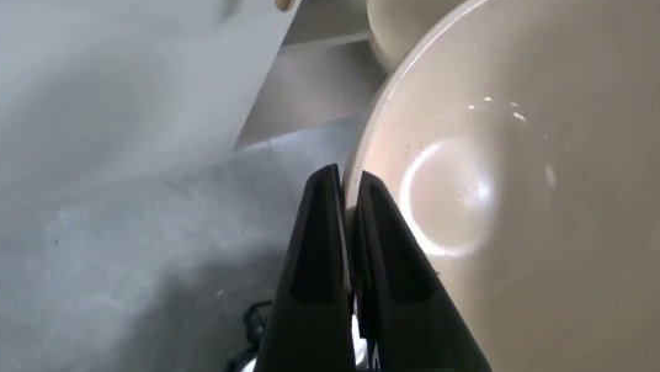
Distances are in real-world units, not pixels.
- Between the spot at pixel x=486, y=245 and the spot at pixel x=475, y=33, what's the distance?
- The estimated distance from the spot at pixel x=475, y=33 to the spot at pixel x=486, y=245 is 8.6 cm.
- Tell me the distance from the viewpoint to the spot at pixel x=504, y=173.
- The camera sees the spot at pixel x=504, y=173 at a depth of 16.9 cm.
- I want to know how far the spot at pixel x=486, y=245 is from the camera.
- From the viewpoint of this photo, the spot at pixel x=486, y=245 is 17.1 cm away.
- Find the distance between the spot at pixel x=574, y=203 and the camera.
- The spot at pixel x=574, y=203 is at a depth of 16.6 cm.
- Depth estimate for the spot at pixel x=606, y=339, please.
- Relative to the camera, the spot at pixel x=606, y=339 sits at a depth of 15.0 cm.
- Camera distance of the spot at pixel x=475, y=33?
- The spot at pixel x=475, y=33 has a depth from the camera of 13.2 cm.
